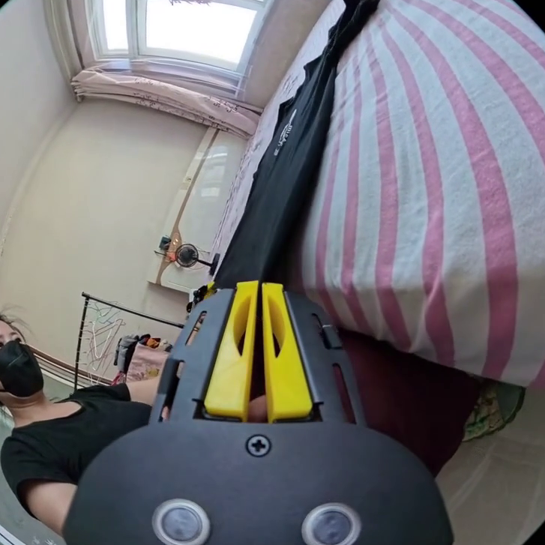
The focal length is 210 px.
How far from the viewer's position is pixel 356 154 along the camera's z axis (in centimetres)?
17.7

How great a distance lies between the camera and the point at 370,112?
0.535 feet

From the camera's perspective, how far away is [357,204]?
0.164 m

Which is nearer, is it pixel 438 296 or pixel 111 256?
pixel 438 296

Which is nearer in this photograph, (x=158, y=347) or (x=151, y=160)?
(x=158, y=347)

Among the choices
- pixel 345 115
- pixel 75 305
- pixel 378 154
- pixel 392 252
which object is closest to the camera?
pixel 392 252

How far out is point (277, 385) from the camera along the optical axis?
0.209 ft

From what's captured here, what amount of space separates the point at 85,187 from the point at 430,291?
277.7 centimetres

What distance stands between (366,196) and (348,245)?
43mm

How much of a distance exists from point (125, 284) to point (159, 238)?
22.81 inches

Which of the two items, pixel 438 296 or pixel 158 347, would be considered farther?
pixel 158 347

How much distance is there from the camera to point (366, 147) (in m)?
0.163

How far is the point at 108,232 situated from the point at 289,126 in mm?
2120

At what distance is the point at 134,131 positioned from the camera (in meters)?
1.796

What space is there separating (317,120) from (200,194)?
1.949 meters

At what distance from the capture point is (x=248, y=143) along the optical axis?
2.088m

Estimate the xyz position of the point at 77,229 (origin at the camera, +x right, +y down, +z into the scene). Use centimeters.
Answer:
(-204.3, -48.6, 160.0)

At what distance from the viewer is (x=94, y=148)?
1.639 m

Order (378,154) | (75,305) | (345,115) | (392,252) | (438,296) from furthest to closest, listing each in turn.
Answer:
(75,305) → (345,115) → (378,154) → (392,252) → (438,296)

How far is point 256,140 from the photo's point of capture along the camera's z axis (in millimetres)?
1621

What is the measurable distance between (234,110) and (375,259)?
2.481 meters

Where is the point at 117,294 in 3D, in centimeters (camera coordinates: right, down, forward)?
(-155.9, 20.2, 175.1)

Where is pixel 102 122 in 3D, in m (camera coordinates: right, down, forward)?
(-2.023, -1.871, 1.638)
